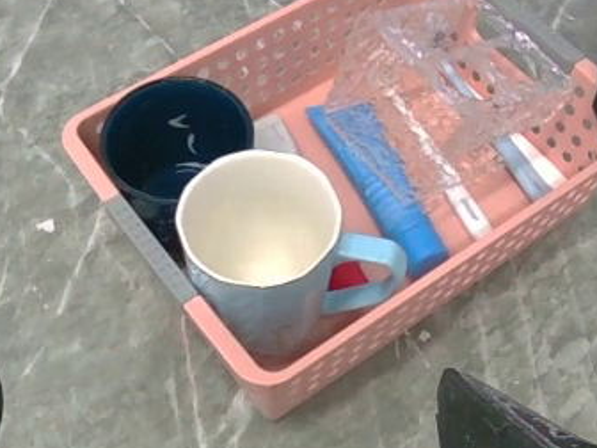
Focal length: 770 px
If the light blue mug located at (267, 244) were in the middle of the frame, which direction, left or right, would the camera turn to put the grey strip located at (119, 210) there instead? left
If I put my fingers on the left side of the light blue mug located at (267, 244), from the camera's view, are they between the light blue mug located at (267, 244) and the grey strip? yes
